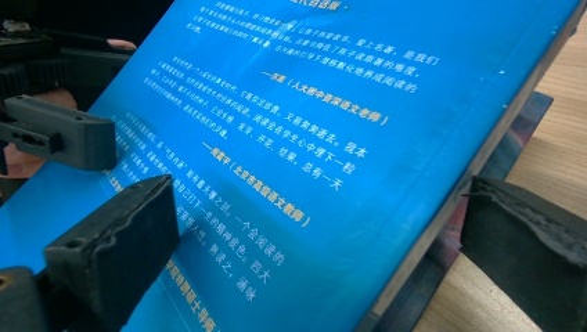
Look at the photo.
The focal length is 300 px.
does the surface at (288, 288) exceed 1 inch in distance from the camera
yes
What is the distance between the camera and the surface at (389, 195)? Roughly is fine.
~3 inches
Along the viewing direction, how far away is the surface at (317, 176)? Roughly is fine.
~3 inches
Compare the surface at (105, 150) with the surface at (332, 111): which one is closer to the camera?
the surface at (332, 111)
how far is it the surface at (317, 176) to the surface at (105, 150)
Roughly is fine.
~3 inches
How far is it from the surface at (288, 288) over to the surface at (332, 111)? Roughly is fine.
~2 inches
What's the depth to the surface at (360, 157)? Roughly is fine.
~3 inches
